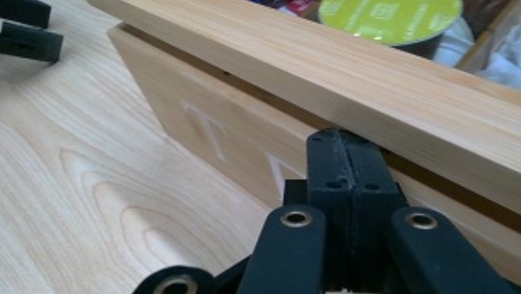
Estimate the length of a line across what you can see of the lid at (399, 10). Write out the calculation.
True size ≈ 5.2 cm
Edge pixels: (320, 10), (462, 10)
Apparent size = 462 - 320 = 142 px
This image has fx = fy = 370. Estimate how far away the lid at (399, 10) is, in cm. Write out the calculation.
Distance = focal length · true size / apparent size = 370 · 5.2 / 142 = 13.5 cm
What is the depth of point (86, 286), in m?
0.173
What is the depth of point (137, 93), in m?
0.264
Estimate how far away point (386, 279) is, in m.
0.080
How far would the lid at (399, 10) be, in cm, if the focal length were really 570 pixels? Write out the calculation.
Distance = focal length · true size / apparent size = 570 · 5.2 / 142 = 20.9 cm
